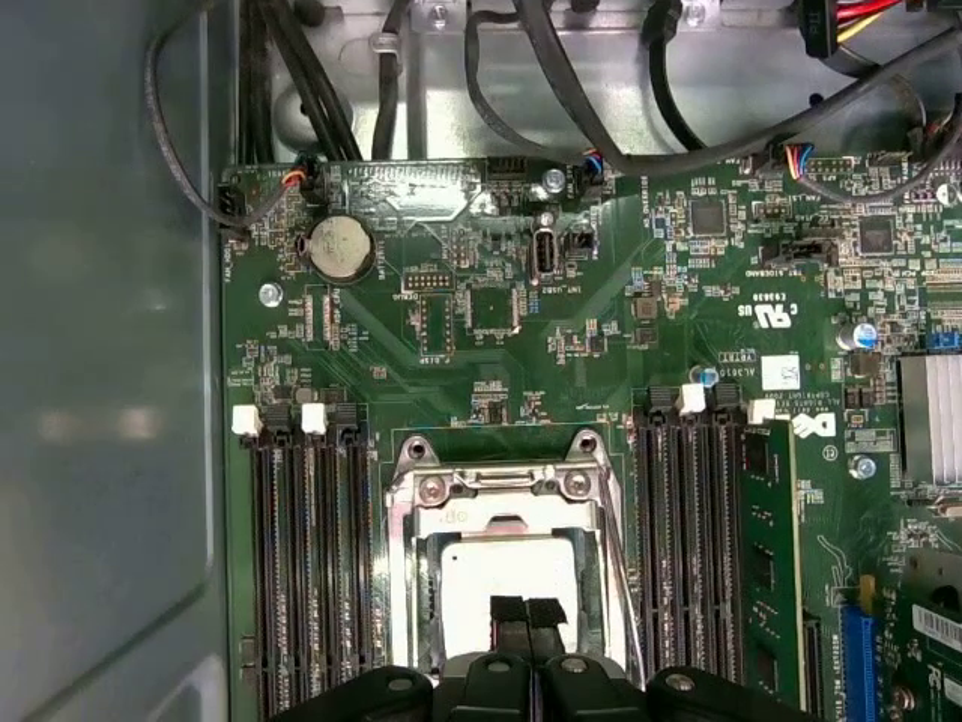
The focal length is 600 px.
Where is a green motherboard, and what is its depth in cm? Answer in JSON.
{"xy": [483, 309], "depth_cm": 19.7}
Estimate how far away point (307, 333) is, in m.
0.195
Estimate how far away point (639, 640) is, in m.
0.192
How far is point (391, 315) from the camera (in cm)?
19.6
